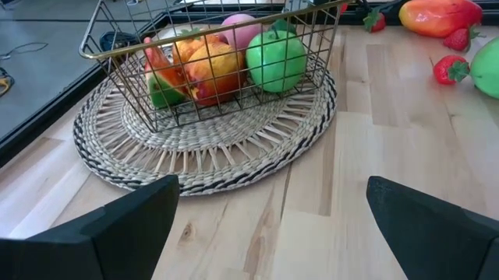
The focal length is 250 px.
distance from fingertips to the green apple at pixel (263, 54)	0.24 m.
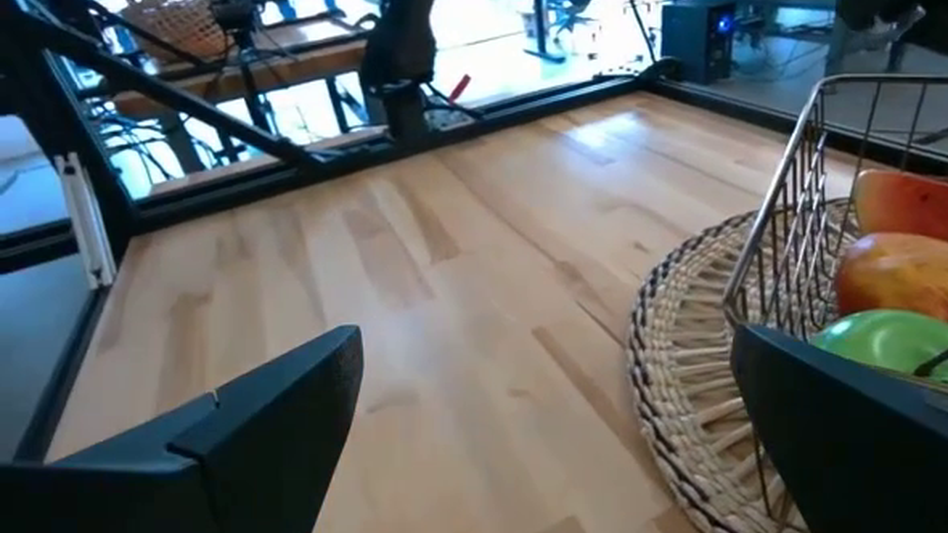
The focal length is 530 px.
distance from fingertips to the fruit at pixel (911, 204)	0.31 m.
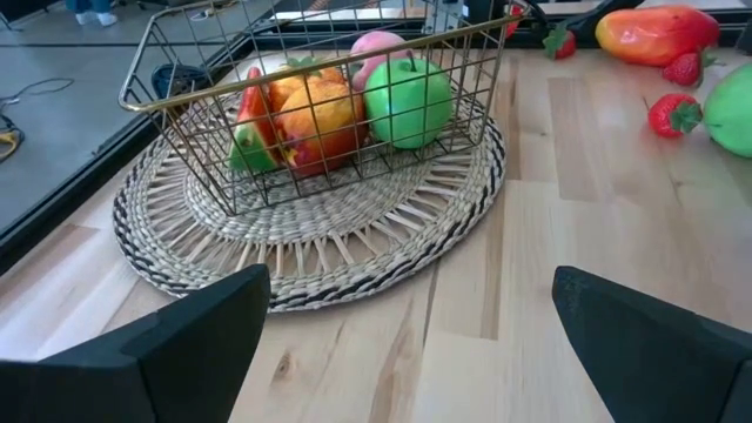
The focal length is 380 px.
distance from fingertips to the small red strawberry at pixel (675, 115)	0.36 m.
